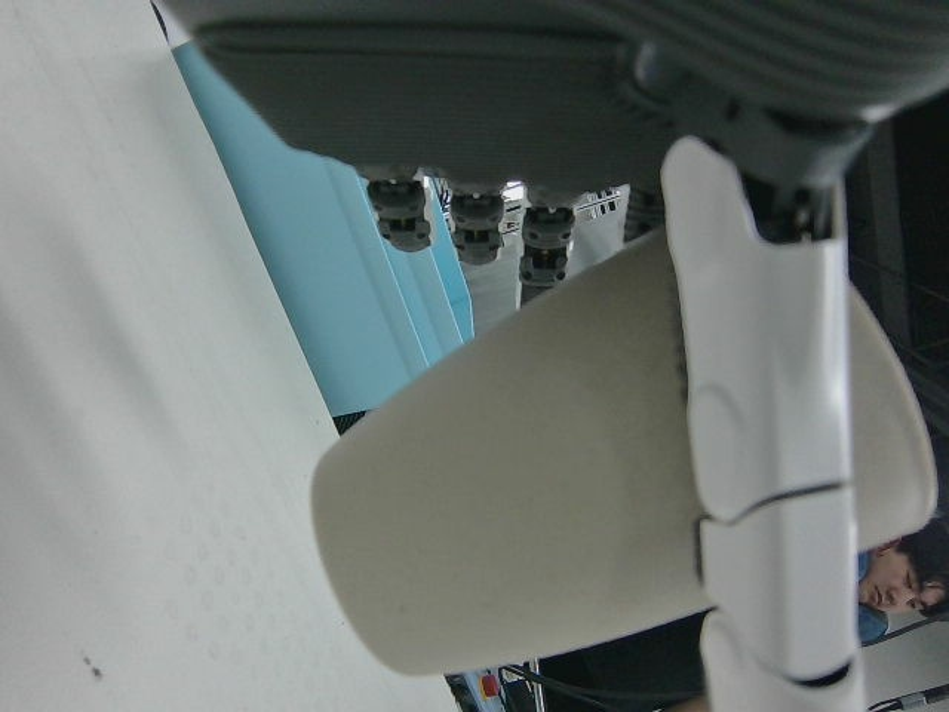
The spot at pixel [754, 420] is 20.5 centimetres above the table.
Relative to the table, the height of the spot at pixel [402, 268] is 9.2 centimetres.
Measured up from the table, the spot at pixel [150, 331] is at 0.0 centimetres.
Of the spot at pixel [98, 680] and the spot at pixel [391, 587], the spot at pixel [98, 680] is lower.
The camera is 18.6 centimetres above the table.
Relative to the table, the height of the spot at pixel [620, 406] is 19.3 centimetres.
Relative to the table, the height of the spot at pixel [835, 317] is 21.6 centimetres.
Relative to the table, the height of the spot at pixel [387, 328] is 6.5 centimetres.
